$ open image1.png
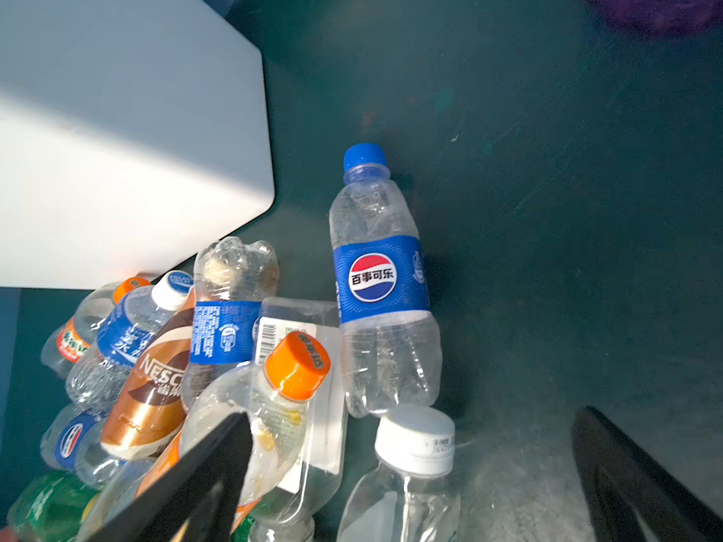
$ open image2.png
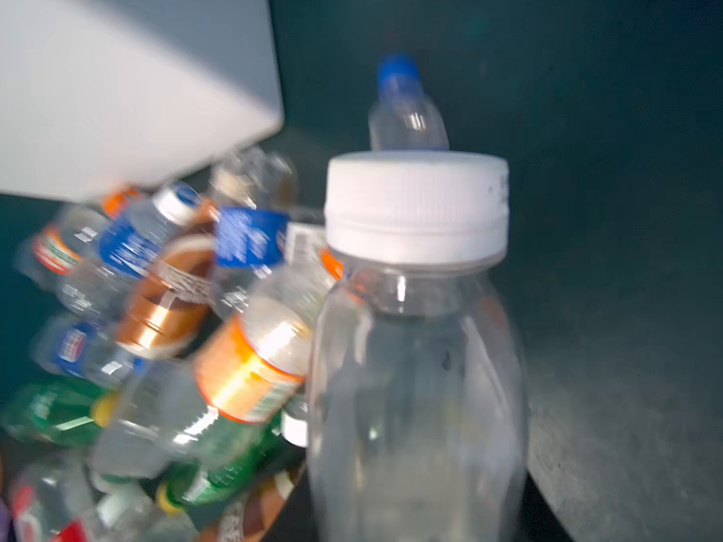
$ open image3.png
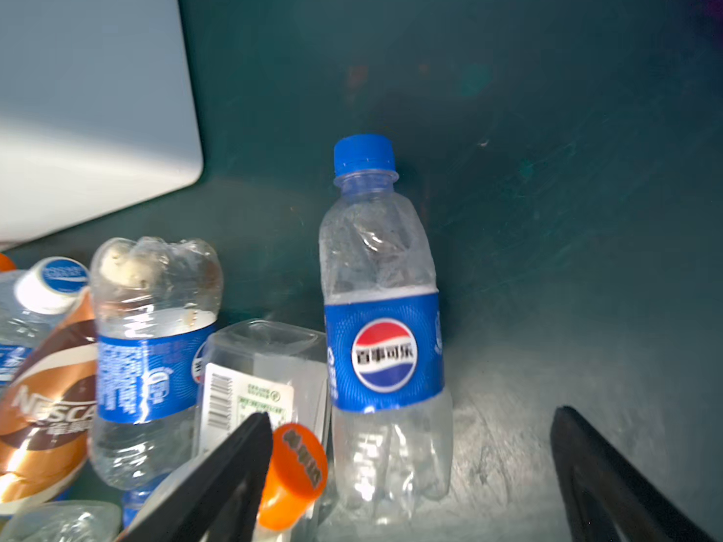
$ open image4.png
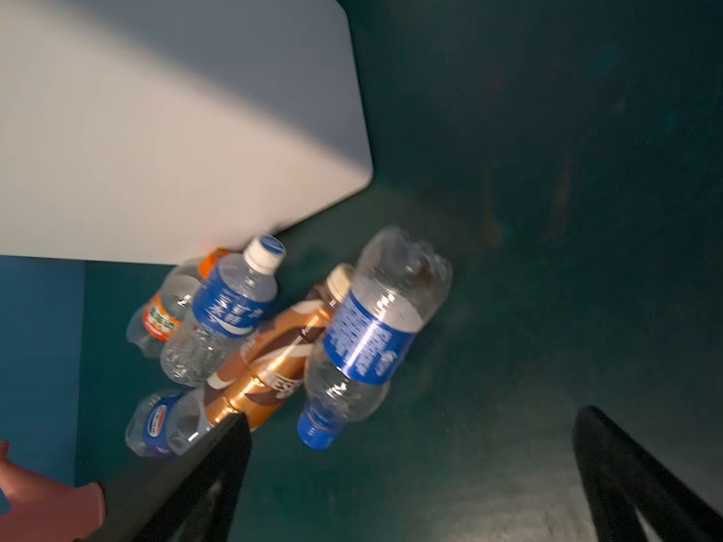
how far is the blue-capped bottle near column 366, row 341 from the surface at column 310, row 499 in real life 16.8 cm.
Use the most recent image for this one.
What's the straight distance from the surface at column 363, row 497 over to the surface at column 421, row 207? 21.5 cm.
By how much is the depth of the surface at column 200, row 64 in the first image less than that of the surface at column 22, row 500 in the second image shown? 8.2 cm.
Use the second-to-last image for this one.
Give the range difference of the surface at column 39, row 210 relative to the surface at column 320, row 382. 4.6 cm.
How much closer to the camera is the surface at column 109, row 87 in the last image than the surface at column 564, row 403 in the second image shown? 4.4 cm.
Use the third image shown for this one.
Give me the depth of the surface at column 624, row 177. 13.9 cm.
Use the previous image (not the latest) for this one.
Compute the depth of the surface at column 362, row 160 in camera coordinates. 14.7 cm.
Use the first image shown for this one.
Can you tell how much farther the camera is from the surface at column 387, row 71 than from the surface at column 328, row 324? 3.8 cm.
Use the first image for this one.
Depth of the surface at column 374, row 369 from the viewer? 17.5 cm.
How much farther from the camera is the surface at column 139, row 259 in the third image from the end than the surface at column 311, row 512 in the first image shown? 10.7 cm.
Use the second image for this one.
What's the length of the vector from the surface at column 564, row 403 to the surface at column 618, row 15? 23.5 cm.
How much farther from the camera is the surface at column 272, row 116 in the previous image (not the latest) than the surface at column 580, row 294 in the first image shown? 4.8 cm.
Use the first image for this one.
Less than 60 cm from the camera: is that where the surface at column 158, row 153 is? Yes.
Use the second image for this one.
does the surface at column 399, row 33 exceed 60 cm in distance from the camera No.
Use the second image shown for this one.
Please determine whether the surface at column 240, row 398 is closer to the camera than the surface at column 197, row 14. Yes.
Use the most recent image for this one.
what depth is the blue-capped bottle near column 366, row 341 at 21.4 cm.
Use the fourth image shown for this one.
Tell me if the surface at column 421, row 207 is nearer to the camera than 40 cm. Yes.
